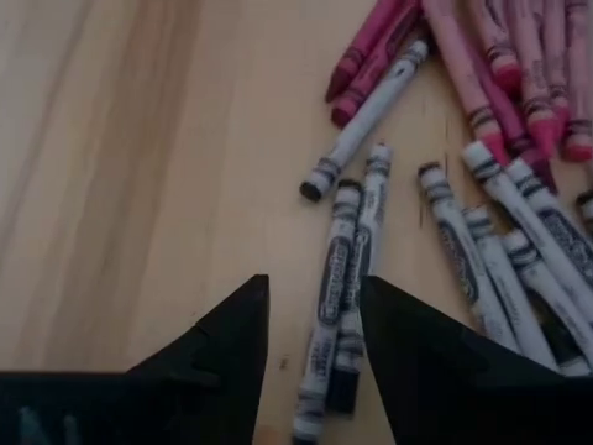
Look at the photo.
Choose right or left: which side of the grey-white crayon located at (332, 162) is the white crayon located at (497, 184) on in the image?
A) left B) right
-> B
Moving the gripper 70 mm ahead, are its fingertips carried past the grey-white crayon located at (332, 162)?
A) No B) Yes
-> B
